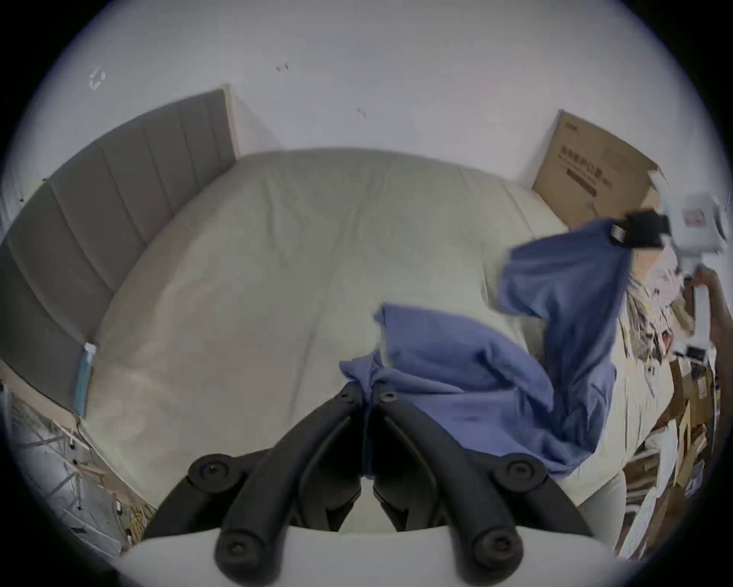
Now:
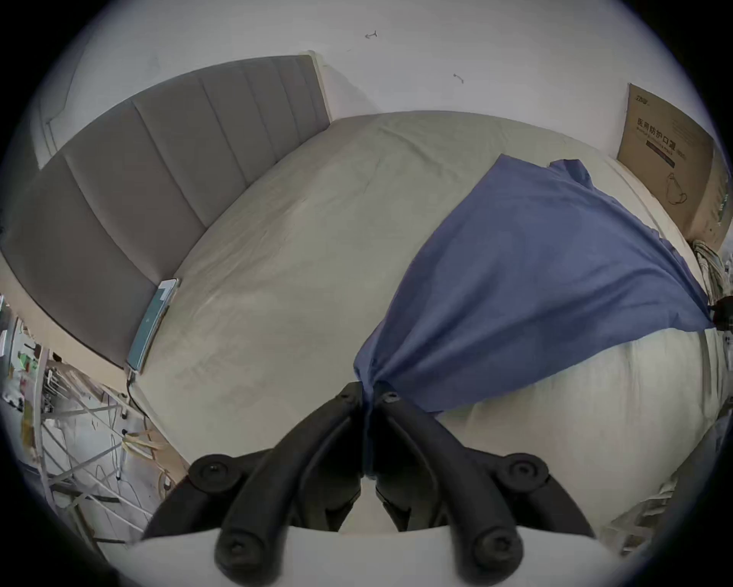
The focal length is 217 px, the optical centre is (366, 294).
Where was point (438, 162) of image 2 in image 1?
[282, 237]
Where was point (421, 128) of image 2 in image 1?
[301, 179]
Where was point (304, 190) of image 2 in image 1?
[175, 268]
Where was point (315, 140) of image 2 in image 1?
[210, 187]
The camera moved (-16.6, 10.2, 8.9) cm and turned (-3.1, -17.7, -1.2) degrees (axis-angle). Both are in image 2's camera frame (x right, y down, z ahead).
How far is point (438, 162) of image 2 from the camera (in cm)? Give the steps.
In image 1: (282, 237)
Lens distortion: too large to triangulate
Depth ≈ 33.5 cm
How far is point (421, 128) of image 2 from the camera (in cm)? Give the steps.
In image 1: (301, 179)
Lens distortion: too large to triangulate
Depth ≈ 49.6 cm
